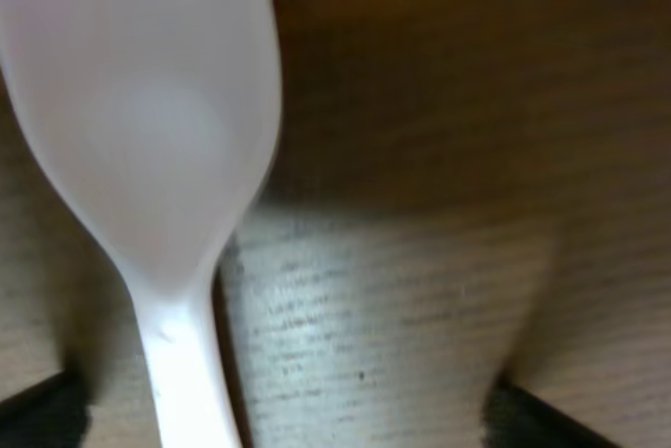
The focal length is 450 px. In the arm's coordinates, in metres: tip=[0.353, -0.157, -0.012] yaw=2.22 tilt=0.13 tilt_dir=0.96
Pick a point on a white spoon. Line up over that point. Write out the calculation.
White spoon: pixel (143, 76)
Where the gripper would land: (281, 406)
Gap right in the picture ≈ -0.016 m
Gap up in the picture ≈ 0.068 m
Picture right, in the arm's axes = (cos(yaw), sin(yaw)) = (cos(2.22), sin(2.22)) = (-0.605, 0.797)
Picture up, in the arm's axes = (-sin(yaw), cos(yaw)) = (-0.797, -0.605)
Move = gap right * picture right + gap up * picture up = -0.016 * (-0.605, 0.797) + 0.068 * (-0.797, -0.605) = (-0.045, -0.054) m
Target = tip + move = (0.353, -0.157) + (-0.045, -0.054) = (0.308, -0.211) m
Length of the move = sqrt((-0.045)^2 + (-0.054)^2) = 0.070 m
Lined up before moving (within 0.02 m)? 0.070 >= 0.02, so no
